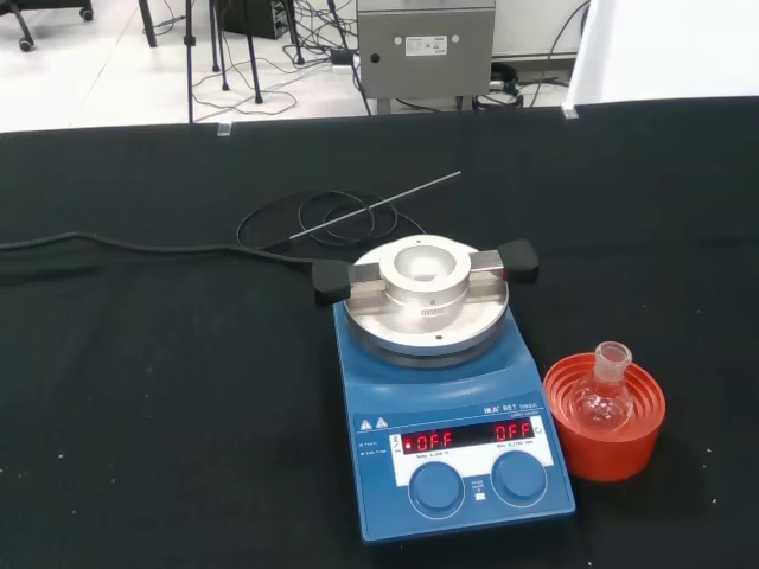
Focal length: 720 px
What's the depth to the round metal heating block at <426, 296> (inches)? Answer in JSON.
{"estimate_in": 22.9}

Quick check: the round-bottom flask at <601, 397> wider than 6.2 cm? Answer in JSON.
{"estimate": false}

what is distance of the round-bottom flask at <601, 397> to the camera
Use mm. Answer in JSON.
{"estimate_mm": 574}

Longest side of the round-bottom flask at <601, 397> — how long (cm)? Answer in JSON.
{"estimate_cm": 7.5}

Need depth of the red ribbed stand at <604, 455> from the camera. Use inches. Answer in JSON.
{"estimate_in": 22.1}

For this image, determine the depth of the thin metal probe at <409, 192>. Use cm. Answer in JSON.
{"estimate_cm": 89.9}

